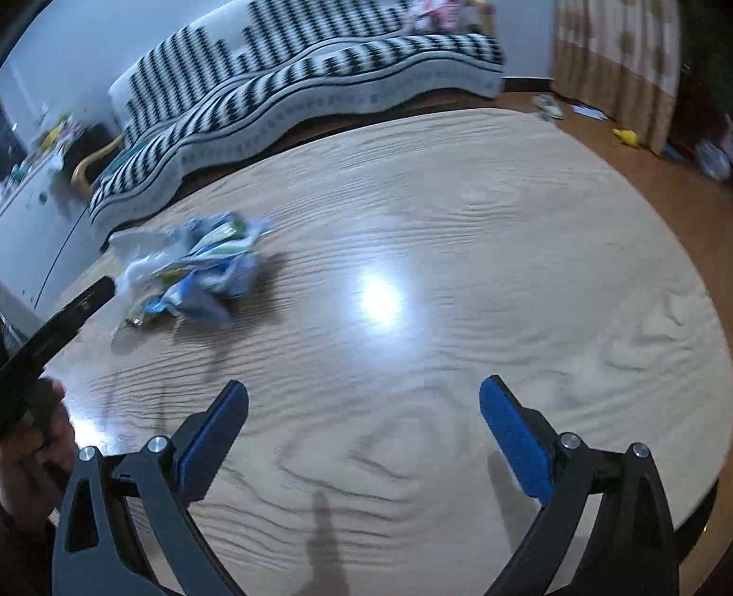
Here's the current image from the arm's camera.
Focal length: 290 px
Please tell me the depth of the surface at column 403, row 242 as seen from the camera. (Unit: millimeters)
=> 228 millimeters
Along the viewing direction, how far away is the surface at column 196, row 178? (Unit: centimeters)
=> 76.6 centimeters
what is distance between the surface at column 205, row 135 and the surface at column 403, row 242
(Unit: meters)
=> 0.815 meters
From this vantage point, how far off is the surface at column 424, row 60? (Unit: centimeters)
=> 62.4 centimeters
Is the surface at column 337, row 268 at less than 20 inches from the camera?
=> yes
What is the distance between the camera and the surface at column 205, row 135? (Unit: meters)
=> 0.674 meters
